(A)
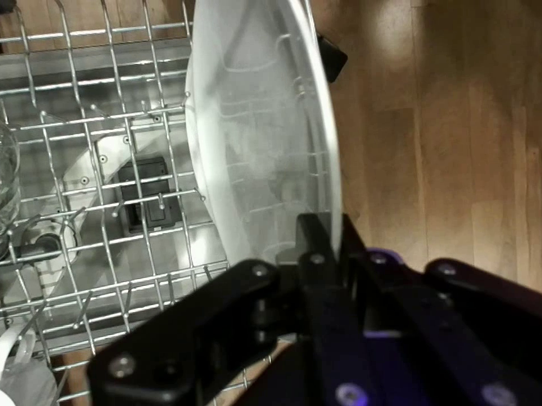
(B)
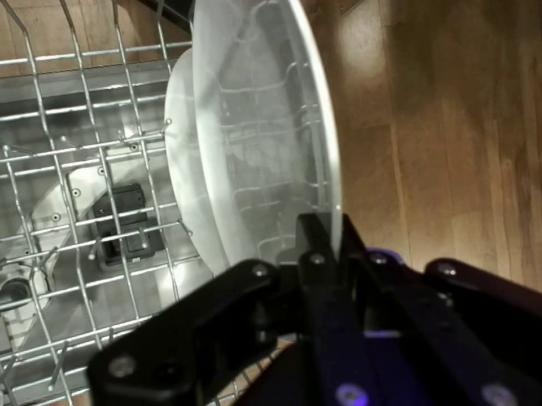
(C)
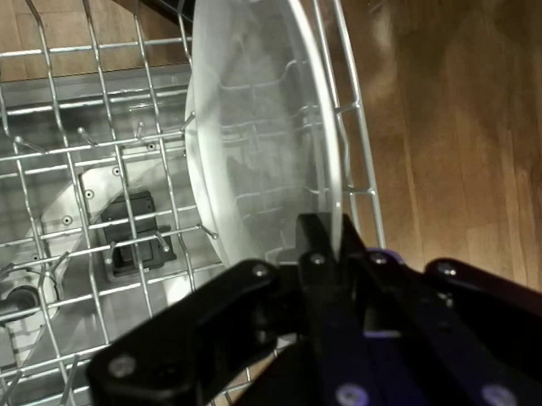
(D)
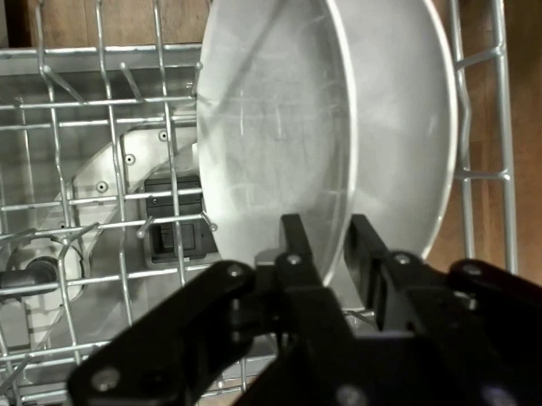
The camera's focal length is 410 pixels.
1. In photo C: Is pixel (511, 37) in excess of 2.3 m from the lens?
no
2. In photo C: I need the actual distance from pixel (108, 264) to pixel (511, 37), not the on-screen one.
~1.295 m
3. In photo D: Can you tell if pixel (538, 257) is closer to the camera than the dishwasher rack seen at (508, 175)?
no
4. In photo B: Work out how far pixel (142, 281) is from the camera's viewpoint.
0.414 m, roughly.
